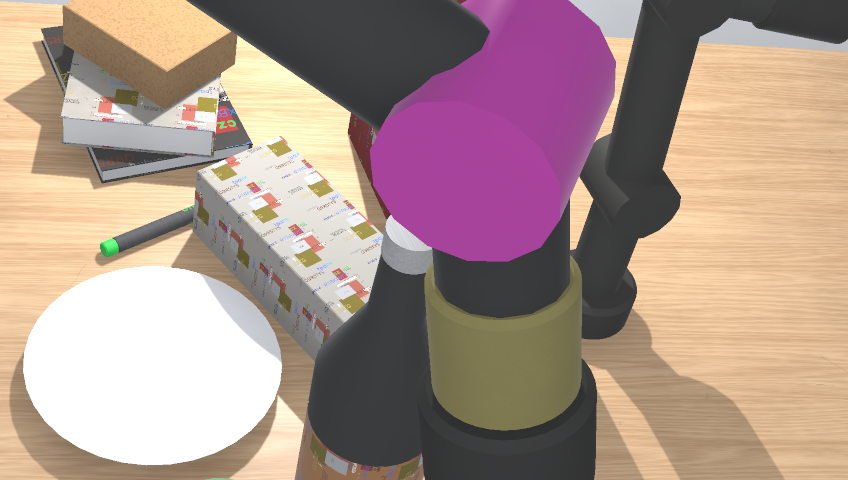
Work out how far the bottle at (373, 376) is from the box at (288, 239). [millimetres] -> About 283 mm.
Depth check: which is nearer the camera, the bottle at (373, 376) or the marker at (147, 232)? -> The bottle.
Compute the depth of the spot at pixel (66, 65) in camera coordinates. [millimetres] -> About 1176 mm.
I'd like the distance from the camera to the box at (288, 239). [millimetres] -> About 1007 mm.
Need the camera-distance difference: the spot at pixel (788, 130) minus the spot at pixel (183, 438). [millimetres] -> About 362 mm.
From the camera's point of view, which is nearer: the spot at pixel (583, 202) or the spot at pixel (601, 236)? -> The spot at pixel (601, 236).
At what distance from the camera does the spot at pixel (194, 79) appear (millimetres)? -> About 1126 mm.
